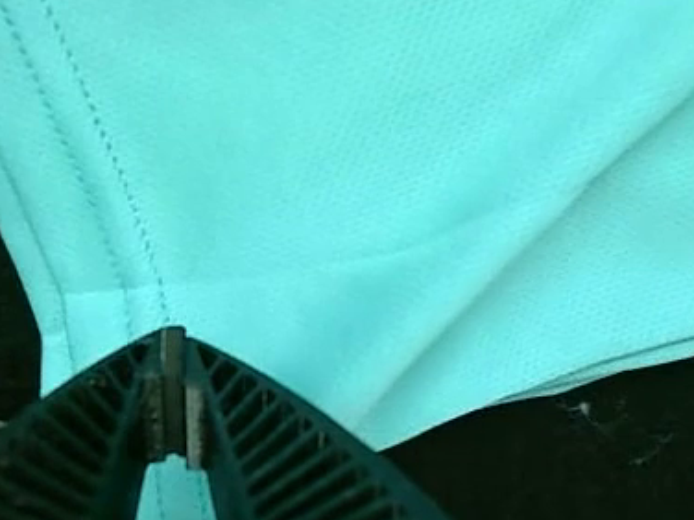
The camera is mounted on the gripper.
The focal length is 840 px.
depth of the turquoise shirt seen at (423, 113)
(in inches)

6

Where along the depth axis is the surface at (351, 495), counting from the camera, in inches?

4

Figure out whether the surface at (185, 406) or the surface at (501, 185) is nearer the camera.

surface at (185, 406)

